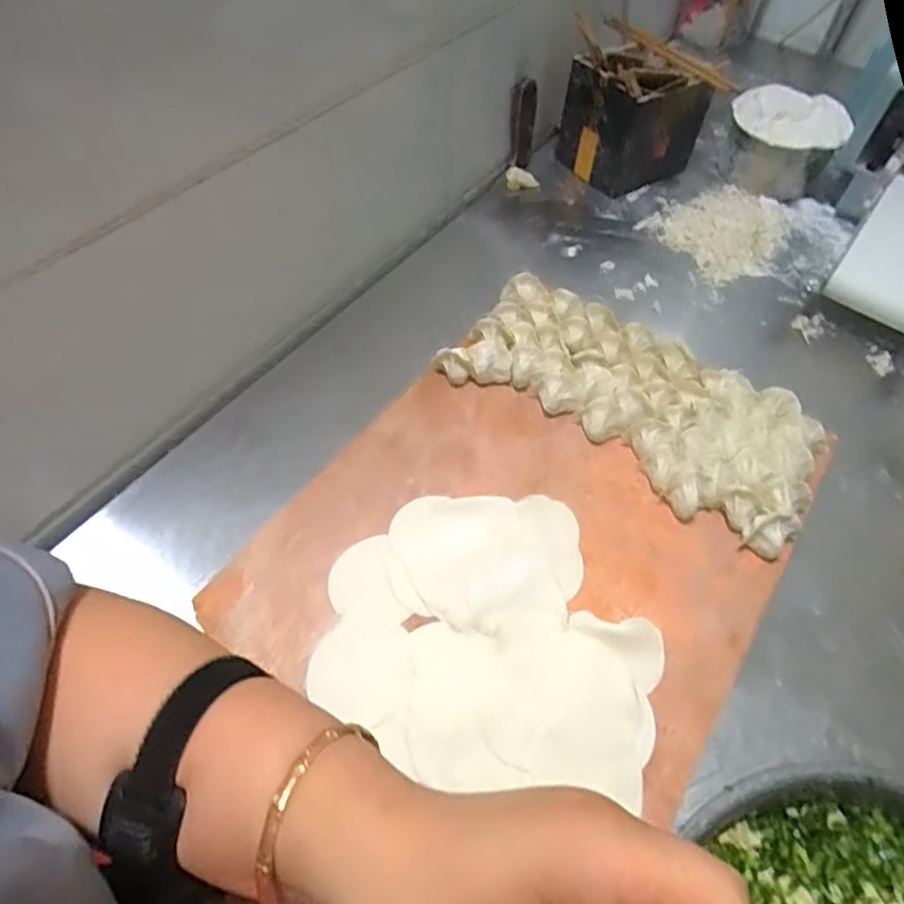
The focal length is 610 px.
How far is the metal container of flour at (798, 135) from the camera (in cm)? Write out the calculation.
Opposite edges: (733, 133), (852, 133)
Real size: about 16.0 cm
Size in the image = 852 - 733 = 119 px
Depth = focal length * real size / size in the image = 610 * 16.0 / 119 = 82.0 cm
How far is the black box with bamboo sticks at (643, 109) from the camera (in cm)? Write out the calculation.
Opposite edges: (664, 40), (589, 188)
Real size: about 22.0 cm
Size in the image = sqrt((664 - 589)^2 + (188 - 40)^2) = 166 px
Depth = focal length * real size / size in the image = 610 * 22.0 / 166 = 80.8 cm
